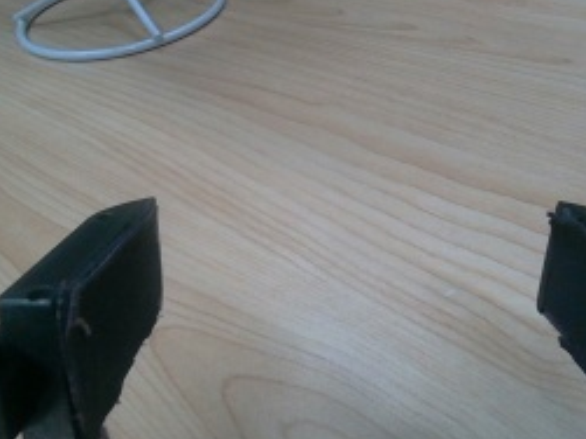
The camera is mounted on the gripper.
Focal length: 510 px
[request] Tell me if the surface at column 307, row 148 is beyond 400 mm from the camera. Return JSON.
[reply] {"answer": false}
[request] From this vantage point, how far off is the surface at column 360, row 281? In millimetres, please. Return JSON.
[reply] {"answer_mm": 165}
[request] How much farther away does the surface at column 437, row 269 sit than the surface at column 101, row 339? In millimetres, please. Return JSON.
[reply] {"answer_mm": 91}
